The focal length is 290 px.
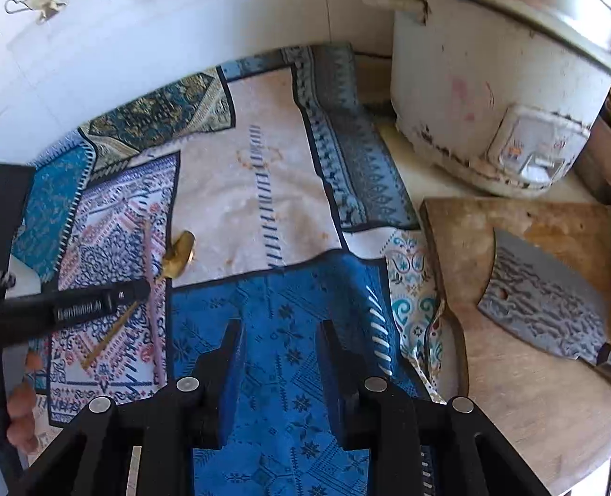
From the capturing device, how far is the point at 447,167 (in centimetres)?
26.5

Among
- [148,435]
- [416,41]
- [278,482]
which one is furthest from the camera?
[416,41]

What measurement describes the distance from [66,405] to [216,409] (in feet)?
0.906

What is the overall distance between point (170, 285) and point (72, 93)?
1.133 feet

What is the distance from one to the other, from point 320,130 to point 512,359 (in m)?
0.315

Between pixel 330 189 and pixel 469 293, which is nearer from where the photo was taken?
pixel 469 293

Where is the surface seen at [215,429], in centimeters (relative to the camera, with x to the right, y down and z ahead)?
(-2.2, 4.7, 6.2)

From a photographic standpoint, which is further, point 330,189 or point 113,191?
point 113,191

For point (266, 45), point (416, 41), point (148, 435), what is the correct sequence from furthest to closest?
point (266, 45), point (416, 41), point (148, 435)

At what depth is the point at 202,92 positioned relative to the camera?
13.56 inches

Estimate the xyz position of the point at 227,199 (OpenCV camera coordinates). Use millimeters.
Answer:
(-80, -51, 292)

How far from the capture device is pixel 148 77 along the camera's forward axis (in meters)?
0.311

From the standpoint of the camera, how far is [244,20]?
0.277 meters

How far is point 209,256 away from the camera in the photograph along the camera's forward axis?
0.263 meters

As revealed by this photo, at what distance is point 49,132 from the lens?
316 mm

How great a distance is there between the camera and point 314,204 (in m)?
0.274

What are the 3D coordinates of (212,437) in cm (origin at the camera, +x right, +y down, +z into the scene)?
(-2.3, 4.9, 6.1)

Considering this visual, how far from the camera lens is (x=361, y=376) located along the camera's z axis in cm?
8.2

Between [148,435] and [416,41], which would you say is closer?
[148,435]

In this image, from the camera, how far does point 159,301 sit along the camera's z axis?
0.243 m

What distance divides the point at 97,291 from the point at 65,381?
19.1 cm

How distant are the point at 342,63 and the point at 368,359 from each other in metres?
0.334

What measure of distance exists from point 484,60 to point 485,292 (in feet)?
0.589
